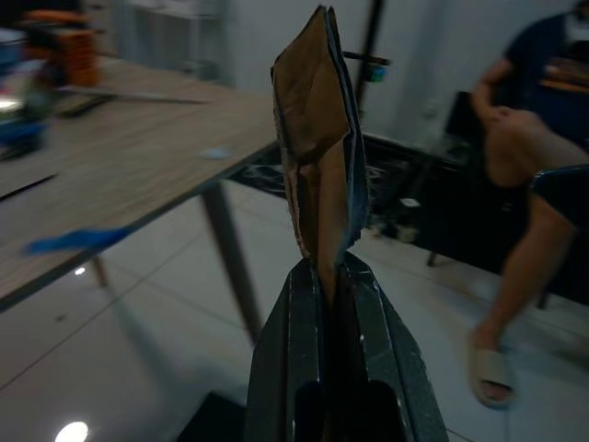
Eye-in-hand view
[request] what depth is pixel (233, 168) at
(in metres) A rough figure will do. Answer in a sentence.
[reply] In camera coordinates, pixel (233, 168) has a depth of 0.41 m.
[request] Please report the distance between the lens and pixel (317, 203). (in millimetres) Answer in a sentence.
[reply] Pixel (317, 203) appears at a camera distance of 105 mm.
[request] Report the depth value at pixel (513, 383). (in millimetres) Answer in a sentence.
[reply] The camera is separated from pixel (513, 383) by 981 mm.
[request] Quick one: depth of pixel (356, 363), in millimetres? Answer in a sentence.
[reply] The distance from the camera to pixel (356, 363) is 70 mm.
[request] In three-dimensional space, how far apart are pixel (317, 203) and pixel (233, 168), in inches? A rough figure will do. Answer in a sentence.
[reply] Measured point to point, pixel (317, 203) and pixel (233, 168) are 13 in apart.
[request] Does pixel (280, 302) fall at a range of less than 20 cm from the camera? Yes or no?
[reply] Yes.
